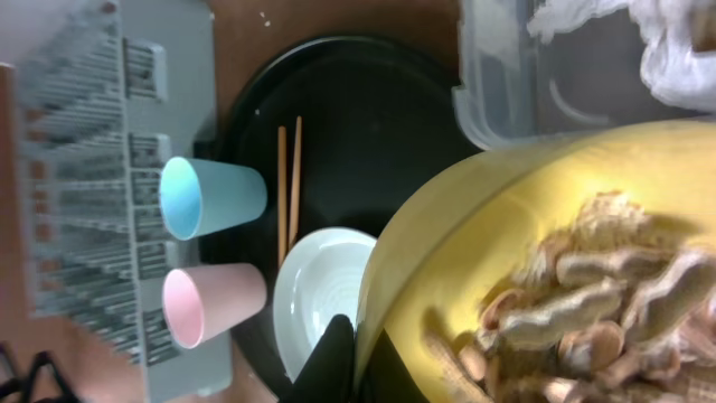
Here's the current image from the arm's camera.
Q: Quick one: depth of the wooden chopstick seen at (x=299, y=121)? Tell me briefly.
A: Looking through the camera, the wooden chopstick seen at (x=299, y=121) is about 351 mm away.
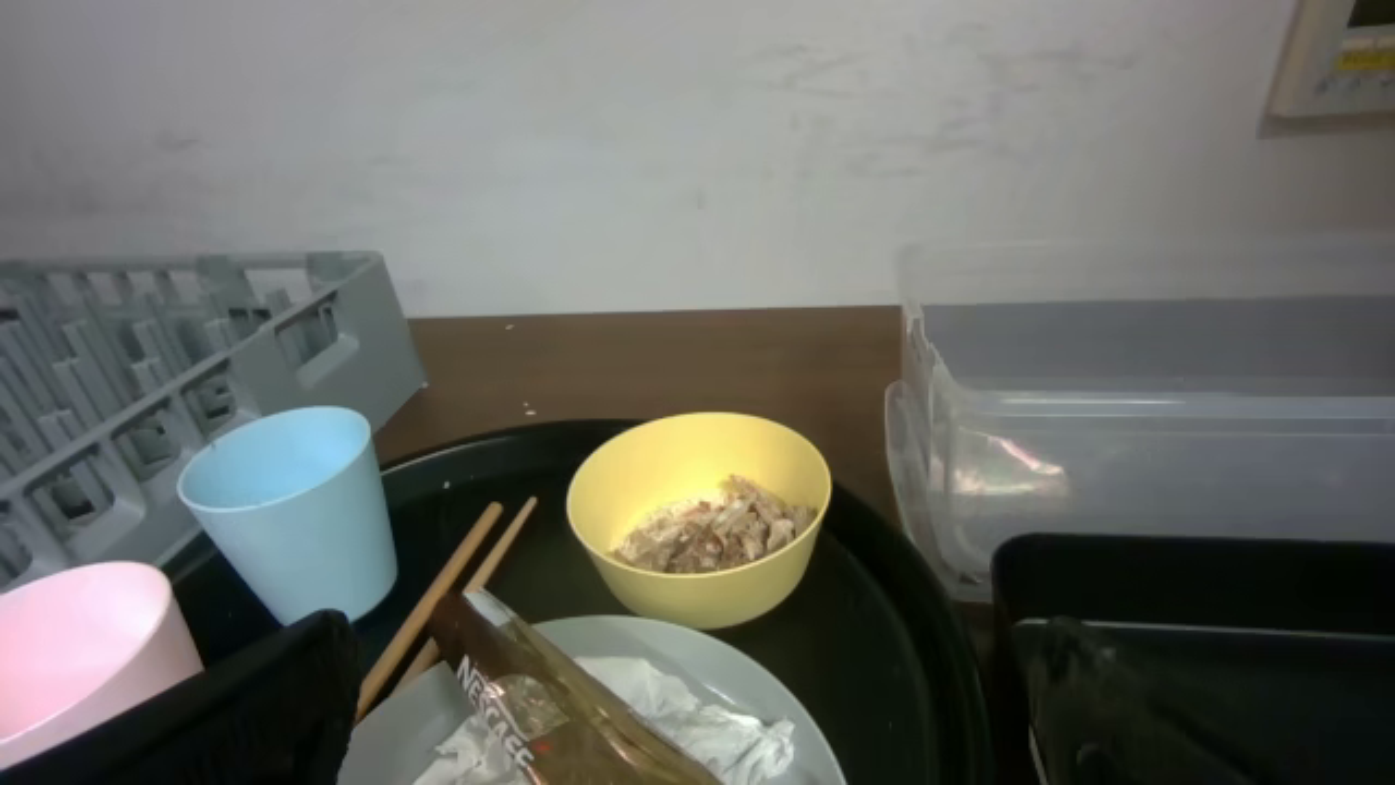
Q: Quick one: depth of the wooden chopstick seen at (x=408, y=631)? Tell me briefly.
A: Looking through the camera, the wooden chopstick seen at (x=408, y=631) is about 319 mm away.
